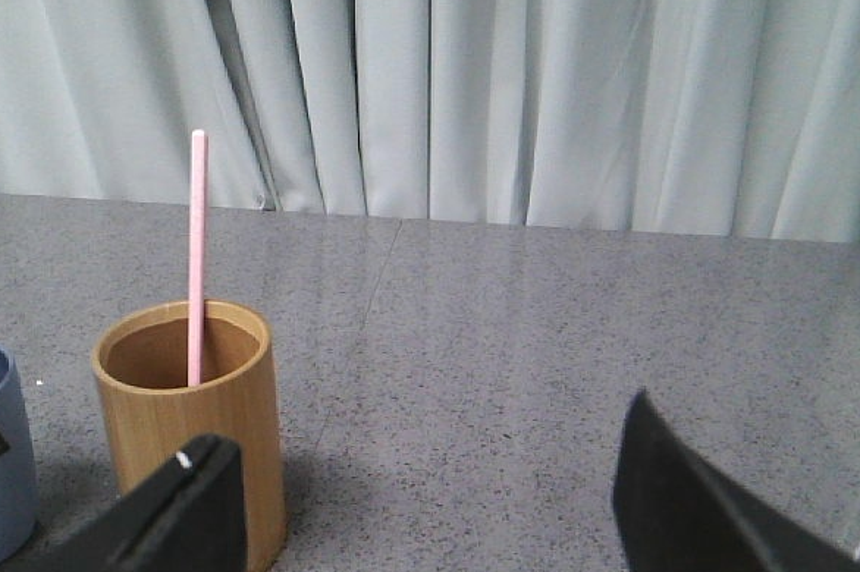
the chopstick at [197, 255] depth from viewpoint: 14.3 inches
sideways alignment to the chopstick at [197, 255]: 4.4 inches to the left
